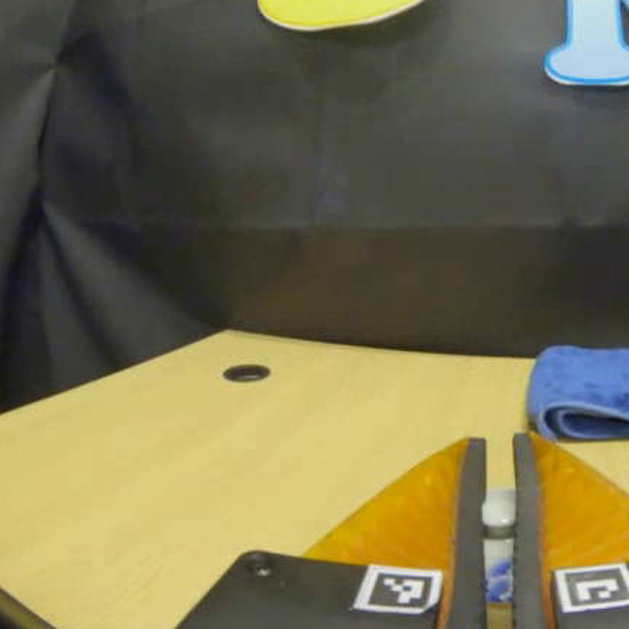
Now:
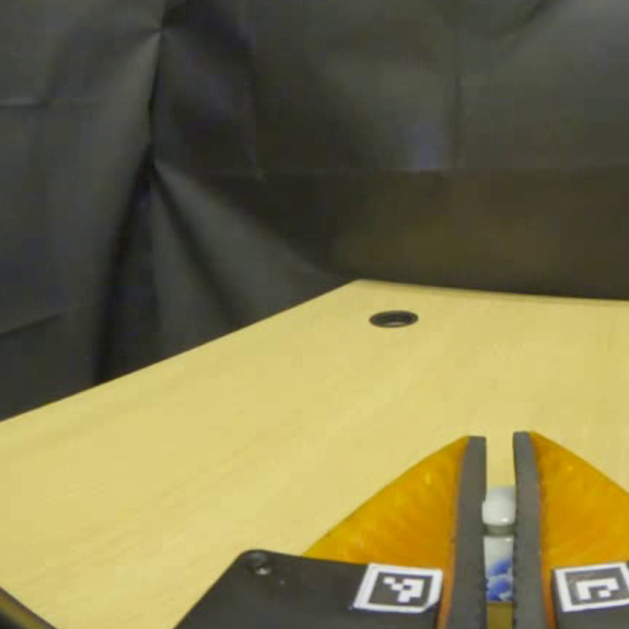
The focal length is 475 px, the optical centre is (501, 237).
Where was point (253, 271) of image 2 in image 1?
[130, 317]
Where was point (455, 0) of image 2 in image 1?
[322, 52]
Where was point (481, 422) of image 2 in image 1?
[301, 484]
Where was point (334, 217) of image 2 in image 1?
[201, 268]
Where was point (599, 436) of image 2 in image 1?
hidden
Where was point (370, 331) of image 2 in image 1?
[227, 383]
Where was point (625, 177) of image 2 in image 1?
[473, 236]
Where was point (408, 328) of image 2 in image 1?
[262, 382]
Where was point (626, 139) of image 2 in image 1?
[475, 198]
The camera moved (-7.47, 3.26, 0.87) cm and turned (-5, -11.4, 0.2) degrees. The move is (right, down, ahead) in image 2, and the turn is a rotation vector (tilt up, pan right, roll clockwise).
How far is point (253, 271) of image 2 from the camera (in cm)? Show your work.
In image 1: (130, 317)
Lens distortion: too large to triangulate
Depth by eye: about 75.1 cm
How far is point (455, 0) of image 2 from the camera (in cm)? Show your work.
In image 1: (322, 52)
Lens distortion: too large to triangulate
Depth by eye: about 58.8 cm
